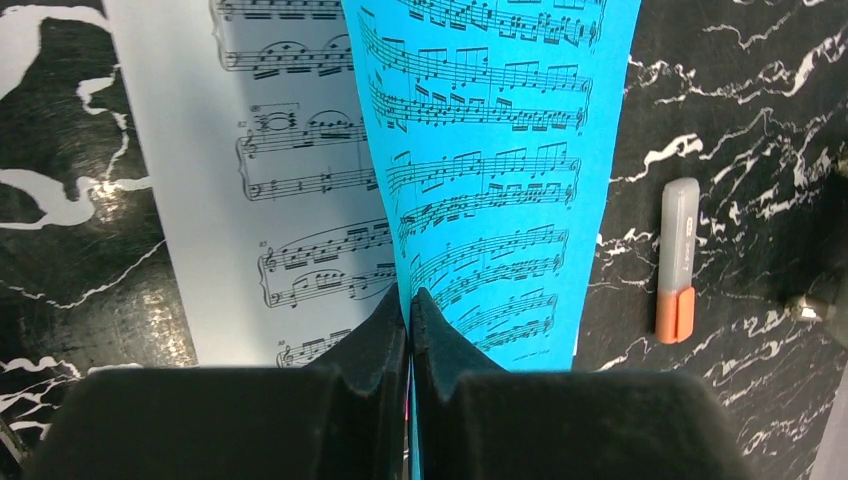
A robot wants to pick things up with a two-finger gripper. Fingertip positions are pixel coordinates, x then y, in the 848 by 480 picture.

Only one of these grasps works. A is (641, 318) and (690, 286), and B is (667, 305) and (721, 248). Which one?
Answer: A

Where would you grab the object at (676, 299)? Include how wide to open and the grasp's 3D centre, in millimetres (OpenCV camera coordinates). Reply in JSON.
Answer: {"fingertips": [[643, 253], [701, 188]], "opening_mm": 59, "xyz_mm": [164, -15, 275]}

